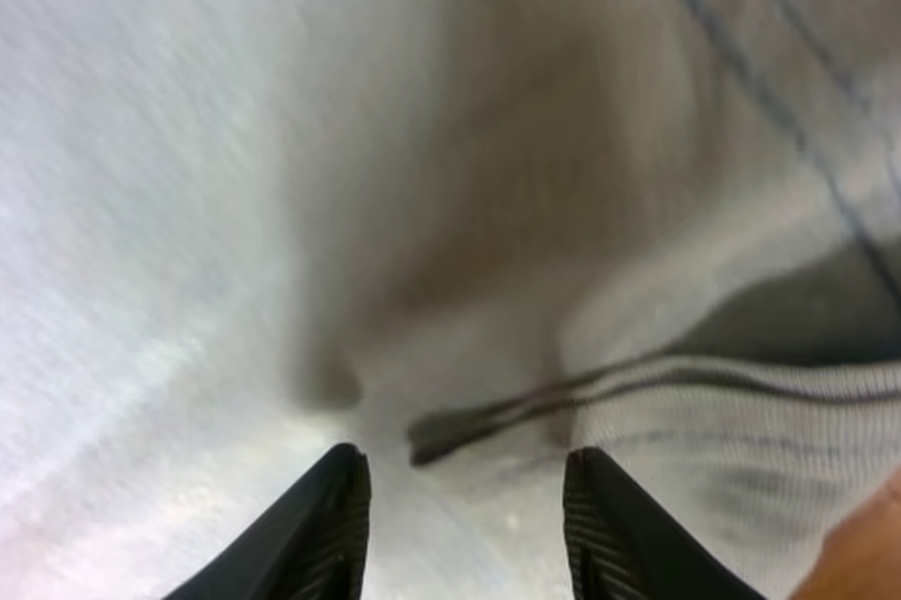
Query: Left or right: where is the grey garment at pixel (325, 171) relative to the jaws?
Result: left
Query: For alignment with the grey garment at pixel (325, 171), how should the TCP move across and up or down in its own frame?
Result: Left 0.020 metres and up 0.044 metres
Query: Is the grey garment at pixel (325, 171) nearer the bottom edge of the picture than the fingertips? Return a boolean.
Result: False
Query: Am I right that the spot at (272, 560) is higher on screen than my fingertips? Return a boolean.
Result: False
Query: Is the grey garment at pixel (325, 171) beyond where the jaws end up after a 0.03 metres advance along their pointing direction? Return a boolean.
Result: False
